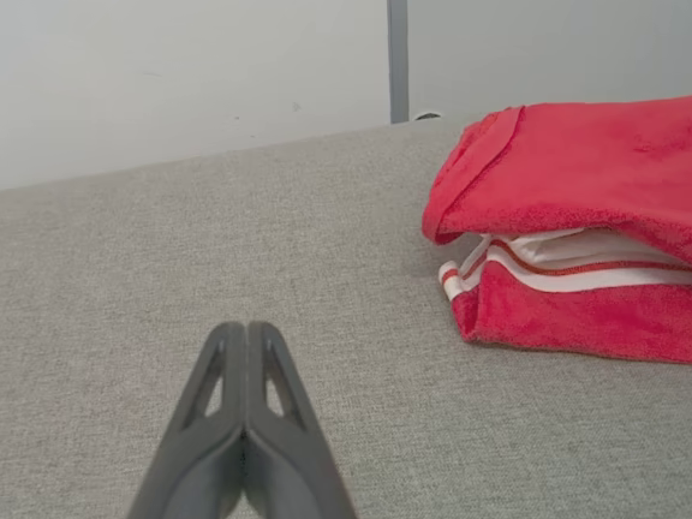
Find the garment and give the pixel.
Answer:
[672, 189]

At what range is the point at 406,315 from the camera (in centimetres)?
27.1

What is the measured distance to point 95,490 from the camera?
20.4 cm

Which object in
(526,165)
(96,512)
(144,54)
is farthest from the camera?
(144,54)

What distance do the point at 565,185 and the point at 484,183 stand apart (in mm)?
31

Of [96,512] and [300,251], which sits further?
[300,251]

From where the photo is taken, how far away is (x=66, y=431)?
8.78 inches

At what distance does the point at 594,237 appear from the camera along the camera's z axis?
0.255 meters

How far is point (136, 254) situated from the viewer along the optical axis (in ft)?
1.034

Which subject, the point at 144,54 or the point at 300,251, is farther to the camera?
the point at 144,54

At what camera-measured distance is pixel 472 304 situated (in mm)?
262

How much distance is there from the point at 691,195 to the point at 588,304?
0.195 ft

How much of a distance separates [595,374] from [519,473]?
56mm

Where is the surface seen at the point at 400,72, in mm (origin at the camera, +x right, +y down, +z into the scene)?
(58, -204, 662)

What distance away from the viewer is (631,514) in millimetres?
200

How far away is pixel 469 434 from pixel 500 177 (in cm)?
11.2

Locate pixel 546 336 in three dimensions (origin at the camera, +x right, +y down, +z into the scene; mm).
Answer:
(76, 30, 250)

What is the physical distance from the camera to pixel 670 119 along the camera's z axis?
0.987 ft
